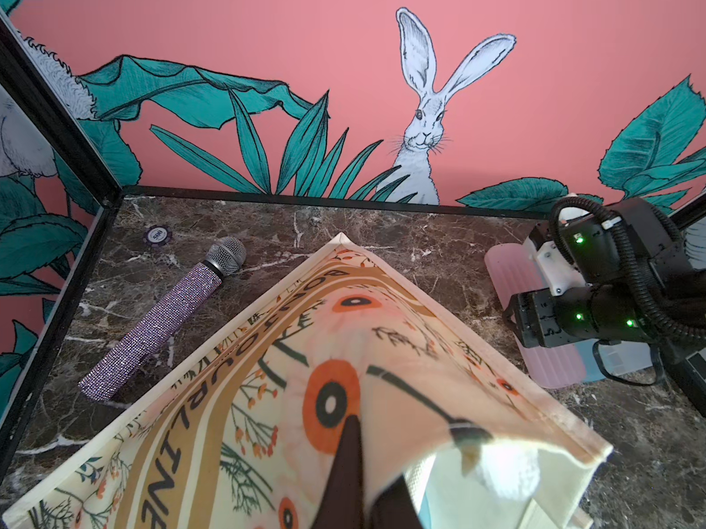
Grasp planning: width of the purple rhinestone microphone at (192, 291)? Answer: Roughly 1.6 inches.
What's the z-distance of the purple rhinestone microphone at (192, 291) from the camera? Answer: Roughly 16.1 inches.
